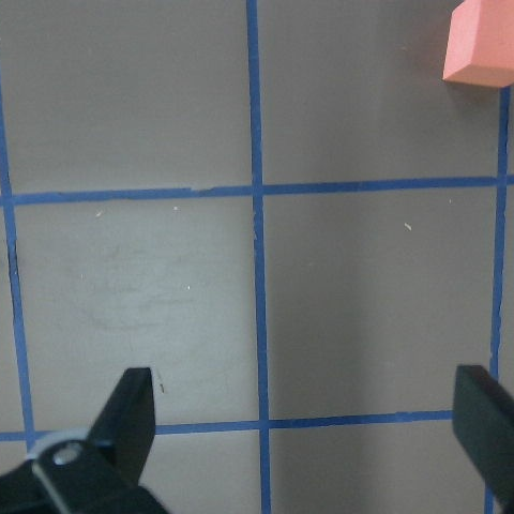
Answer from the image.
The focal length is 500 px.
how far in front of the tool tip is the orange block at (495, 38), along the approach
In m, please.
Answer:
Roughly 0.301 m ahead of the tips.
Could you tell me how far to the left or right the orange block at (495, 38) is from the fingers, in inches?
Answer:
6.8 in right.
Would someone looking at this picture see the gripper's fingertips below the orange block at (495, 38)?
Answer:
Yes.
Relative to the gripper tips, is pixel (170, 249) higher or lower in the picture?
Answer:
In the picture, pixel (170, 249) appears higher than the gripper tips.
